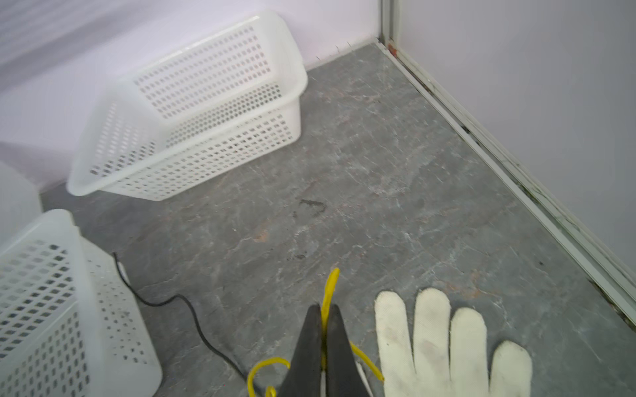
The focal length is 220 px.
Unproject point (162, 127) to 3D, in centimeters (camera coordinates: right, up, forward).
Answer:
(-33.9, 12.7, 47.5)

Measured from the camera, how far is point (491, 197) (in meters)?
0.27

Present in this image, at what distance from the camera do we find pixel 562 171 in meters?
0.27

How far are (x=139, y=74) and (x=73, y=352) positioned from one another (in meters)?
0.42

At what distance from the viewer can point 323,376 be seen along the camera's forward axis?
0.223 ft

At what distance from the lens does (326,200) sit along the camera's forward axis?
1.038 feet

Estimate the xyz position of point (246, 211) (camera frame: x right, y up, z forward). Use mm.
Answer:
(-113, -30, 339)

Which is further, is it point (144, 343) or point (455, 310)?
point (144, 343)

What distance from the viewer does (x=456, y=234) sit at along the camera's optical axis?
257 mm

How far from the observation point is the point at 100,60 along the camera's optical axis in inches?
15.57

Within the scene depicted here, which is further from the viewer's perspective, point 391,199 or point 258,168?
point 258,168

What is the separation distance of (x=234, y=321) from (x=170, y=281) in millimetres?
120

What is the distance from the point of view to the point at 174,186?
0.36 m

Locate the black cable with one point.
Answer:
(155, 305)

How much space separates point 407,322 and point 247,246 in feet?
0.70

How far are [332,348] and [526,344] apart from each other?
0.786 ft

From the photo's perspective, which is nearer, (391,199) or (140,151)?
(391,199)

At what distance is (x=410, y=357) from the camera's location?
211 millimetres

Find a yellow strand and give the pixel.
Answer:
(330, 285)
